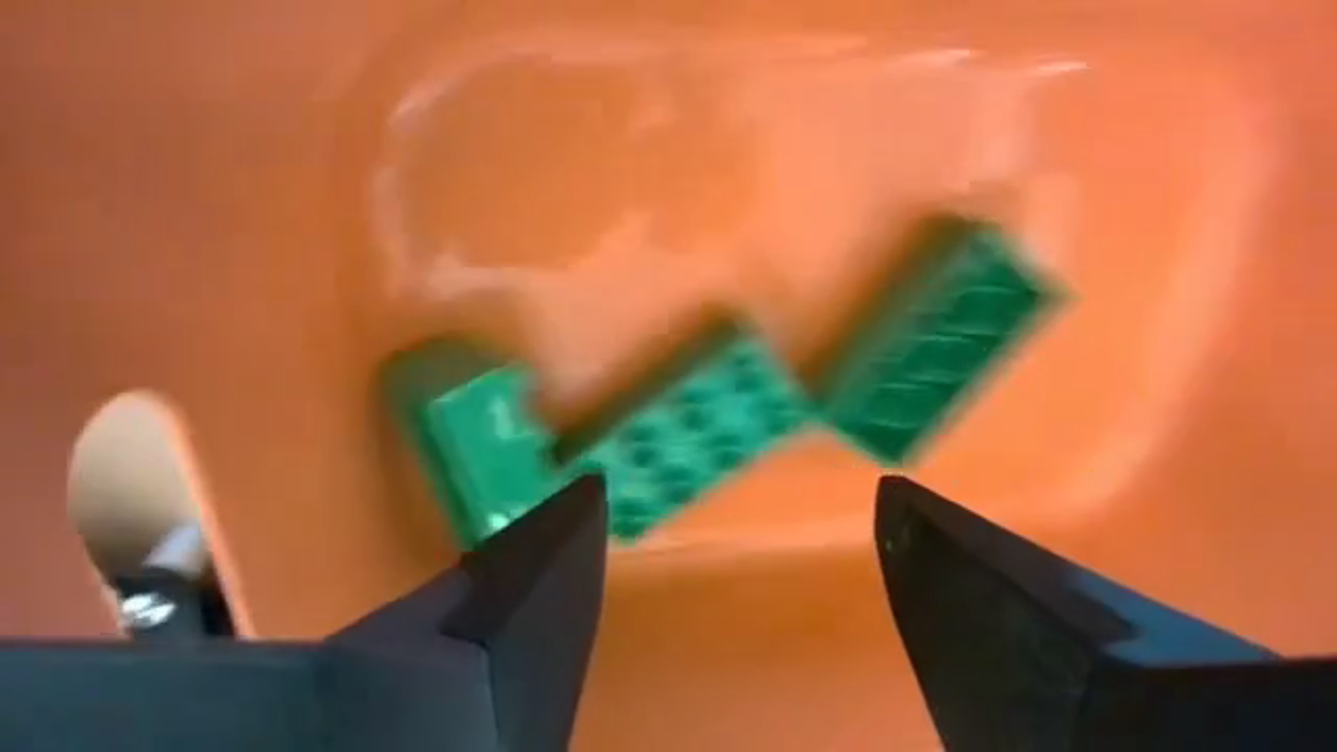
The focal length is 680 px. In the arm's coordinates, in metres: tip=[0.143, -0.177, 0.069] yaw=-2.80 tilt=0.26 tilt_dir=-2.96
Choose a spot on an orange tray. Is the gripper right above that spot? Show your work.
Orange tray: at (322, 178)
Spot straight below the gripper: (626, 324)
Offset right in the picture ≈ -0.075 m
Offset up in the picture ≈ 0.044 m
Picture right, in the arm's axes = (cos(yaw), sin(yaw)) = (cos(-2.80), sin(-2.80)) = (-0.942, -0.335)
Picture up, in the arm's axes = (-sin(yaw), cos(yaw)) = (0.335, -0.942)
Move = offset right · picture right + offset up · picture up = -0.075 · (-0.942, -0.335) + 0.044 · (0.335, -0.942) = (0.085, -0.016) m
Target = tip + move = (0.143, -0.177) + (0.085, -0.016) = (0.228, -0.193) m
Length of the move = √(0.085² + (-0.016)²) = 0.086 m
Lined up (within 0.02 m)? 0.086 ≥ 0.02, so no
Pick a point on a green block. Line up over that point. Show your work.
Green block: at (957, 303)
Spot straight below the gripper: (626, 324)
Offset right in the picture ≈ 0.097 m
Offset up in the picture ≈ 0.004 m
Picture right, in the arm's axes = (cos(yaw), sin(yaw)) = (cos(-2.80), sin(-2.80)) = (-0.942, -0.335)
Picture up, in the arm's axes = (-sin(yaw), cos(yaw)) = (0.335, -0.942)
Move = offset right · picture right + offset up · picture up = 0.097 · (-0.942, -0.335) + 0.004 · (0.335, -0.942) = (-0.090, -0.036) m
Target = tip + move = (0.143, -0.177) + (-0.090, -0.036) = (0.053, -0.213) m
Length of the move = √((-0.090)² + (-0.036)²) = 0.097 m
Lined up before the move (within 0.02 m)? 0.097 ≥ 0.02, so no
